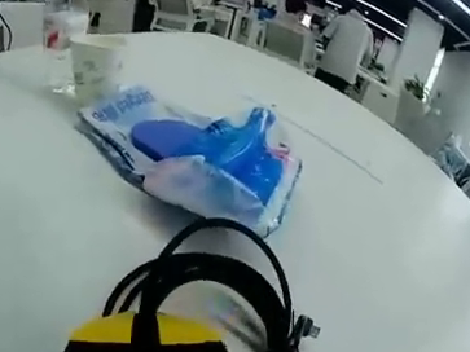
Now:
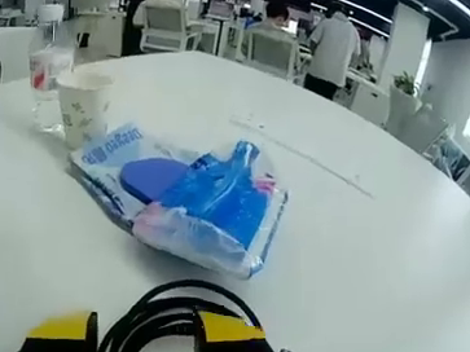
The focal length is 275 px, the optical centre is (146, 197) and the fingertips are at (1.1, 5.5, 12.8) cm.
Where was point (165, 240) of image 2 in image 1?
[179, 192]
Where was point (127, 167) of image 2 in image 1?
[139, 126]
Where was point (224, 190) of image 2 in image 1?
[240, 150]
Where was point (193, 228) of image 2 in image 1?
[211, 178]
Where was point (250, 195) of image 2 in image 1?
[265, 161]
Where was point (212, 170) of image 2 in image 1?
[226, 134]
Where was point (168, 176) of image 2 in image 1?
[181, 137]
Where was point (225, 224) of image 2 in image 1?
[243, 179]
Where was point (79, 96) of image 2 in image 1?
[93, 53]
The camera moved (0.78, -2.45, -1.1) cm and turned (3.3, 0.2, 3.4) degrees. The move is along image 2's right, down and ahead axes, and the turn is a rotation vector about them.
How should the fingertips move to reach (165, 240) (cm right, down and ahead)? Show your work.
Same point in image 1: (179, 192)
Lens distortion: small
Without the rotation = (179, 192) rotated by (-3.3, -0.2, -3.4) degrees = (178, 206)
Parallax in y = 206 - 240 = -34 px
Pixels from centre = 206 - 197 = 9 px
Depth = (focal length × move down - pixels from centre × move ahead) / parallax = (275 × (-2.45) - 9 × (-1.1)) / (-34) = (-673.75 - (-9.9)) / (-34) = -663.85 / (-34) = 19.5 cm
Right of the camera = (x - centre x) × depth / focal length = (165 - 146) × 19.5 / 275 = 1.3 cm
Down from the camera = (y - centre y) × depth / focal length = (240 - 197) × 19.5 / 275 = 3.0 cm
Offset = (right, down, depth) - fingertips = (1.3, 3.0, 19.5) - (1.1, 5.5, 12.8) = (0.2, -2.5, 6.7) cm
Would closing now pinch that exact spot? no
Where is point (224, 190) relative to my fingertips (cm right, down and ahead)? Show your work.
Same point in image 1: (240, 150)
Lens distortion: too large to triangulate
Depth ≈ 20.8 cm
Right of the camera ≈ 6.1 cm
Down from the camera ≈ -0.5 cm
Offset = (right, down, depth) - fingertips = (6.1, -0.5, 20.8) - (1.1, 5.5, 12.8) = (5.0, -6.0, 8.0) cm
Would closing now pinch that exact spot? no
